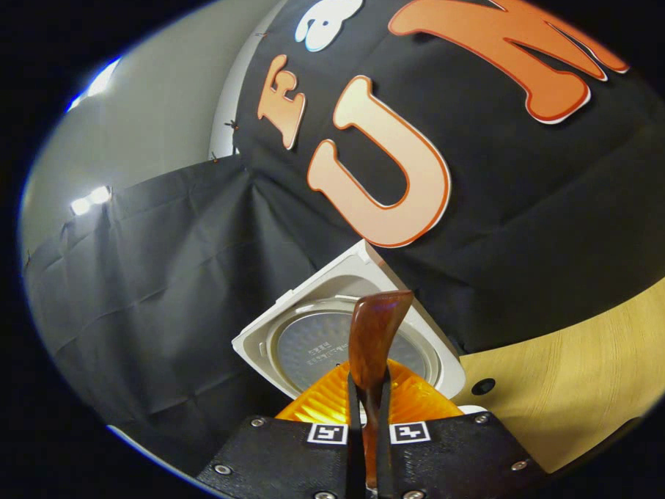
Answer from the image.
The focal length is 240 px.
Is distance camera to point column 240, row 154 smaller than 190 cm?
Yep.

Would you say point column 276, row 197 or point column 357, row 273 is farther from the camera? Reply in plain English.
The more distant is point column 276, row 197.

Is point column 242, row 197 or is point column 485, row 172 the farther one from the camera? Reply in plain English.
That would be point column 242, row 197.

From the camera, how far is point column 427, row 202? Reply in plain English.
About 34.7 cm from the camera.

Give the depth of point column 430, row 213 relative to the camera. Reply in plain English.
35.0 cm.

